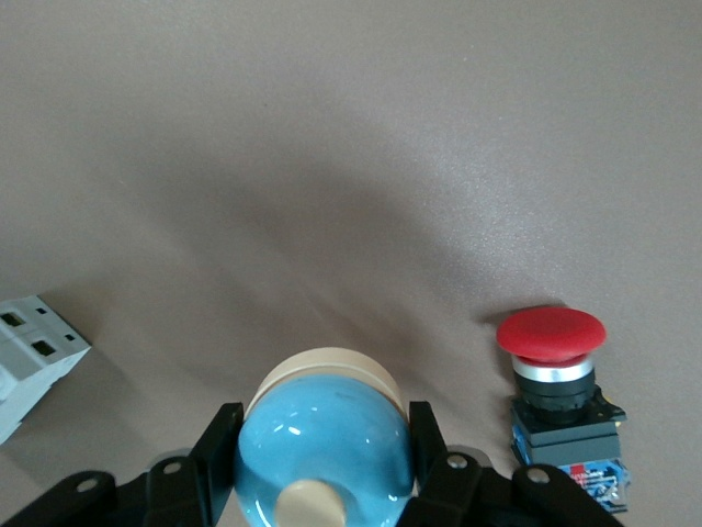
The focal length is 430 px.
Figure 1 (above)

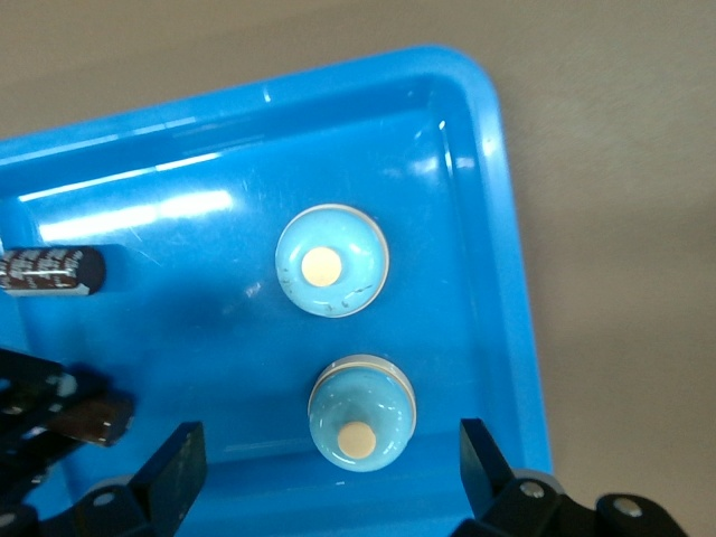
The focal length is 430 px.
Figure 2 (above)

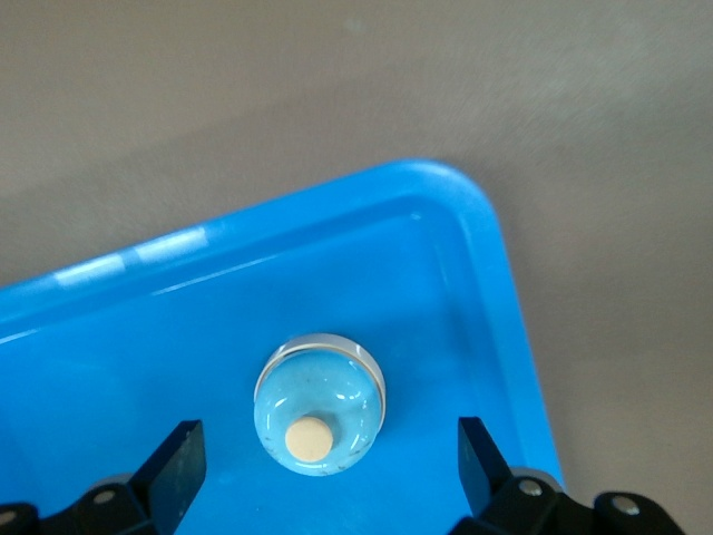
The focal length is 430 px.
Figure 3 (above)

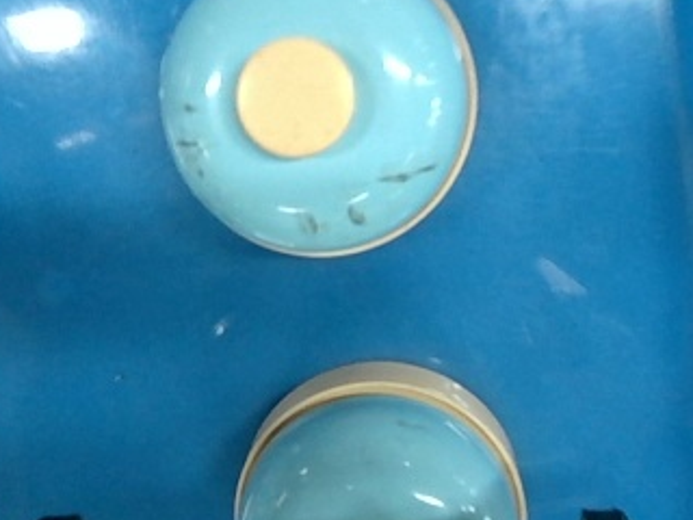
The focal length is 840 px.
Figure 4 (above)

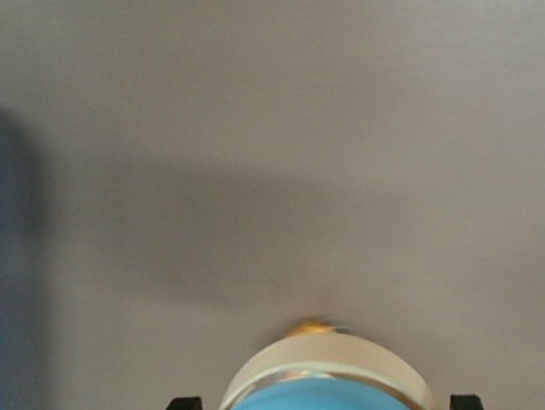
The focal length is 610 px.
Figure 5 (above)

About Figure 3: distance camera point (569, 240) 8.0 inches
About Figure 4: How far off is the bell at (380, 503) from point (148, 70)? 4.0 inches
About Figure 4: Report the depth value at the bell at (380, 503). 6.3 inches
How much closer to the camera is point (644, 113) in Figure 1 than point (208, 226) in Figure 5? 5.9 inches
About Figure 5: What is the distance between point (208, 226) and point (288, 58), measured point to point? 3.6 inches
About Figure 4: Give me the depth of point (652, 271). 7.1 inches
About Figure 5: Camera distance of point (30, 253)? 12.9 inches
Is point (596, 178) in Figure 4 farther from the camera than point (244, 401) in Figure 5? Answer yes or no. yes
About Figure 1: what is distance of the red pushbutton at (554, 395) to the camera 5.9 inches
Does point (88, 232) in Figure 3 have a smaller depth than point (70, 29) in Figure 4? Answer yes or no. no
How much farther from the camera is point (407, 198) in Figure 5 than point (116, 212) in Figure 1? 4.3 inches
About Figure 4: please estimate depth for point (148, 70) 7.2 inches
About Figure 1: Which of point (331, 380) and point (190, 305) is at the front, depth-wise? point (331, 380)
